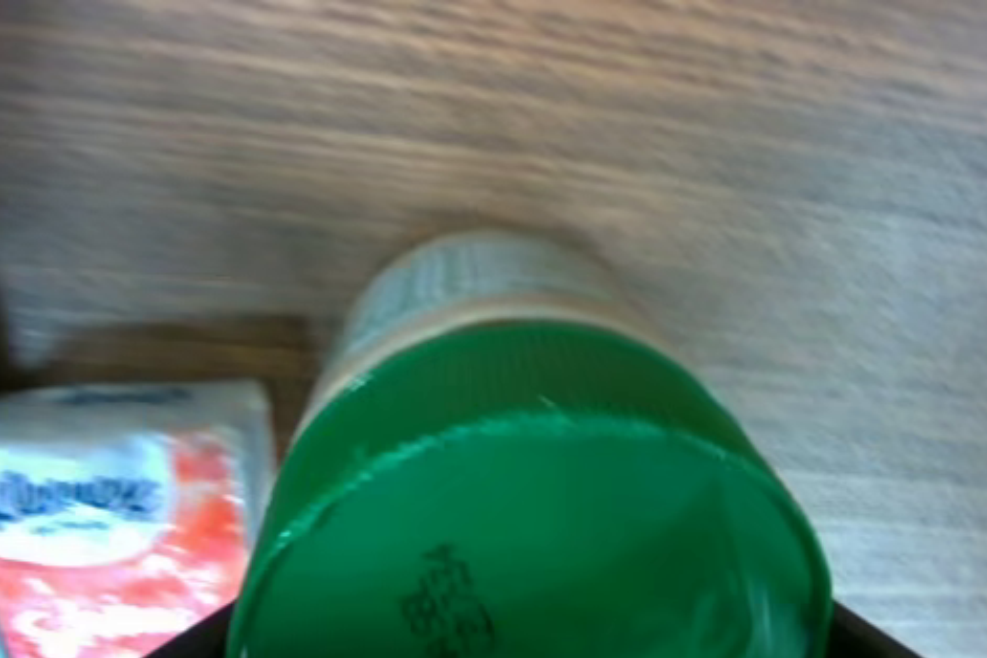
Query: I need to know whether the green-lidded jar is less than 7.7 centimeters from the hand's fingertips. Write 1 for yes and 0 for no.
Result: 1
